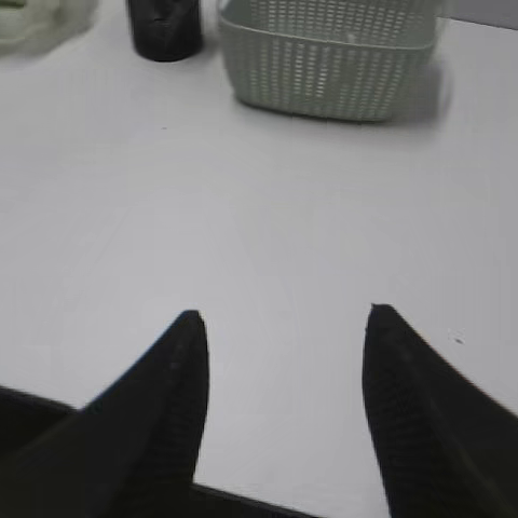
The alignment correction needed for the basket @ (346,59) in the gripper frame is 57 millimetres to the right and 25 millimetres up.
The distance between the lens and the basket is 460 millimetres.
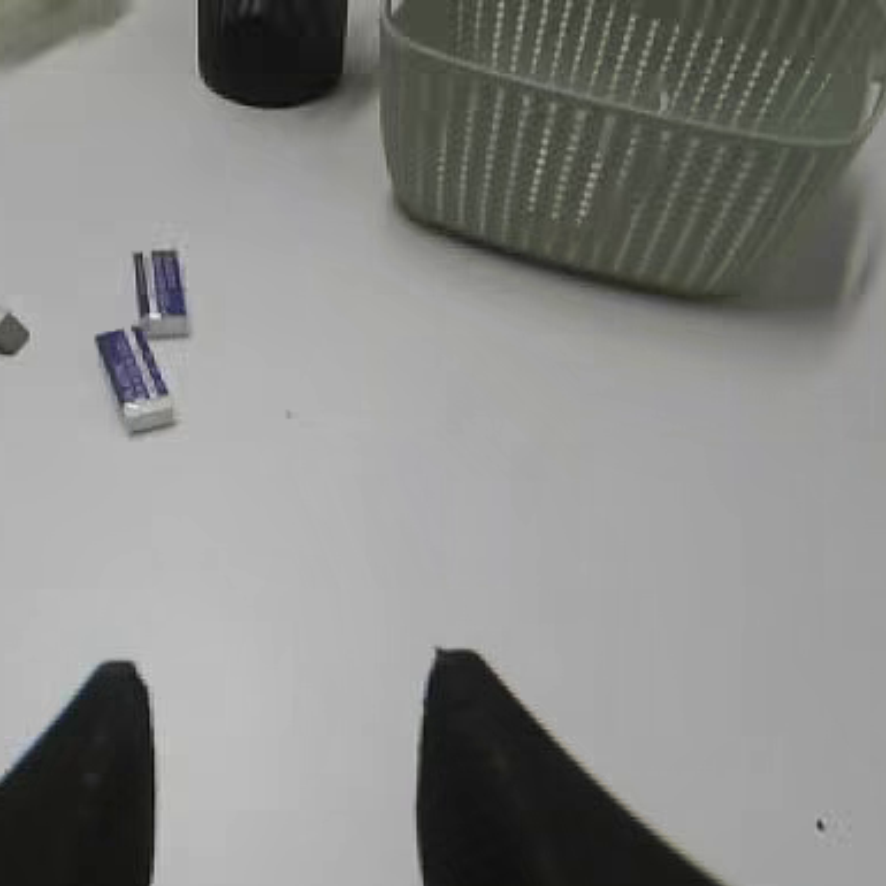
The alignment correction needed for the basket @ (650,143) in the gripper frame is 147 millimetres to the right and 20 millimetres up.
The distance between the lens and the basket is 445 millimetres.
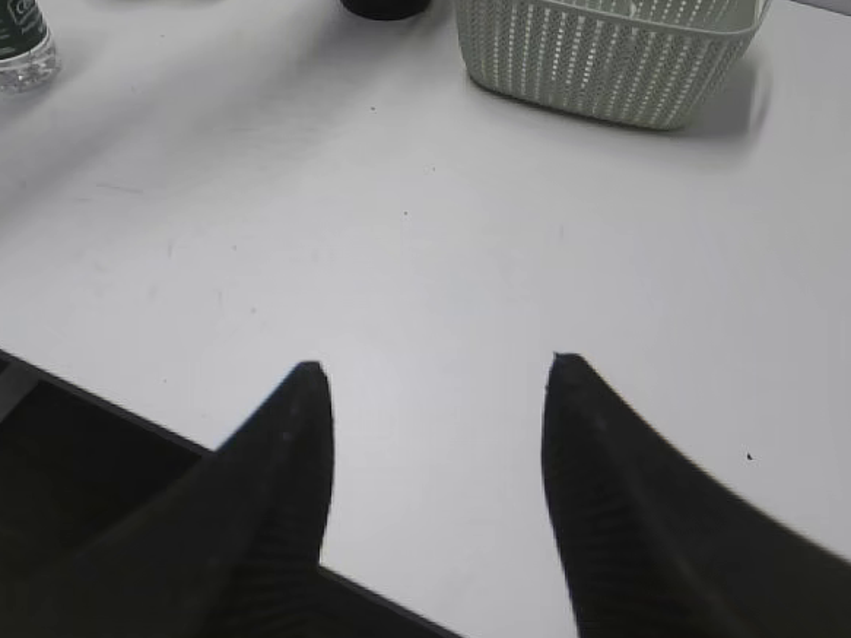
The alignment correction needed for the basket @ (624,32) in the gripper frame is 120 millimetres to the right and 20 millimetres up.
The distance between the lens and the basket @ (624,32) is 448 millimetres.
